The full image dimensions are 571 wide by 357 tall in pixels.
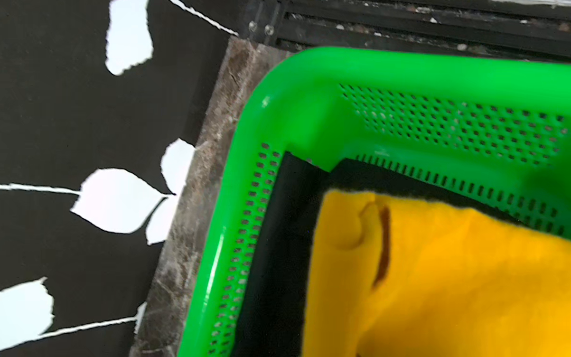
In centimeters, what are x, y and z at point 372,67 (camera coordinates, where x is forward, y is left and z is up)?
(16.8, -4.8, 5.6)

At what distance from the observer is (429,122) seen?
0.636ft

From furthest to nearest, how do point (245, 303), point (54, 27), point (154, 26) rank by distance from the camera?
point (154, 26) → point (54, 27) → point (245, 303)

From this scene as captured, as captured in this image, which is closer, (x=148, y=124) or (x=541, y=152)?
(x=541, y=152)

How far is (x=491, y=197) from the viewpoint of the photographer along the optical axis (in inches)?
8.39

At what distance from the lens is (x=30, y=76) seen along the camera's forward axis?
0.957 feet

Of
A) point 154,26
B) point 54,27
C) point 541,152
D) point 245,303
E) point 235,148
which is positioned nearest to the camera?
point 541,152

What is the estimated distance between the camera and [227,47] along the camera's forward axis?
1.339 feet

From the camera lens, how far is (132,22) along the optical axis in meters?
0.327

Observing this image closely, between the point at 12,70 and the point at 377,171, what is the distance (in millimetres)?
300

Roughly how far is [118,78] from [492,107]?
331 mm

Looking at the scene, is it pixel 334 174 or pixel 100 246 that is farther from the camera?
pixel 100 246

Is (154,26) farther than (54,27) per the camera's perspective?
Yes

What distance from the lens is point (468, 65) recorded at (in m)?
0.138

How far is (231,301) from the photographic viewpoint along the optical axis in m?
0.253

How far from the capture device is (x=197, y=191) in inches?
16.68

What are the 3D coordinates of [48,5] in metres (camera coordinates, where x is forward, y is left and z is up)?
(0.282, 0.186, 0.128)

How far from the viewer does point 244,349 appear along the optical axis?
10.49 inches

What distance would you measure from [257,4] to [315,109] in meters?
0.232

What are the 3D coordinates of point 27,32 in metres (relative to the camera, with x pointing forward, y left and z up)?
(0.280, 0.200, 0.107)

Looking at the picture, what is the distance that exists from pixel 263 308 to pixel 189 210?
0.205 metres

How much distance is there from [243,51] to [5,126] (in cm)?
22.9

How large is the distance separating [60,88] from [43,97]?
15 mm
